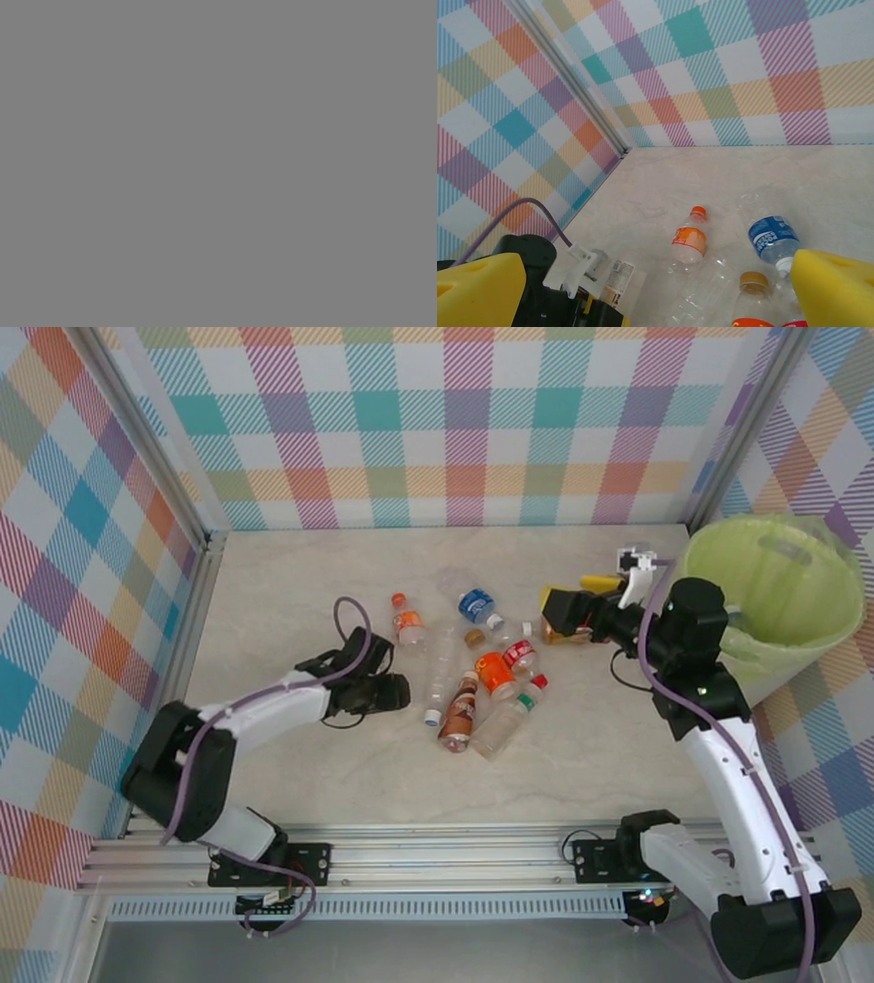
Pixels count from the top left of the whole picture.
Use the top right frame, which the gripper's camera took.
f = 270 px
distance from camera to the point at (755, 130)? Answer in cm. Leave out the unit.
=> 64.4
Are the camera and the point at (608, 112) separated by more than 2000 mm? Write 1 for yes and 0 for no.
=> 0
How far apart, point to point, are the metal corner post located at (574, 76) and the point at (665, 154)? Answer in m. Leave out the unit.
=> 0.392
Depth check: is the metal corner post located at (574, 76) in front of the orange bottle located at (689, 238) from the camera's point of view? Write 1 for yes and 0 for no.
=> 0
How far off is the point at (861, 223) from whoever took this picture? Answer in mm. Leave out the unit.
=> 404
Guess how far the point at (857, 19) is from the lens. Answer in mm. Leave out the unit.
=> 394
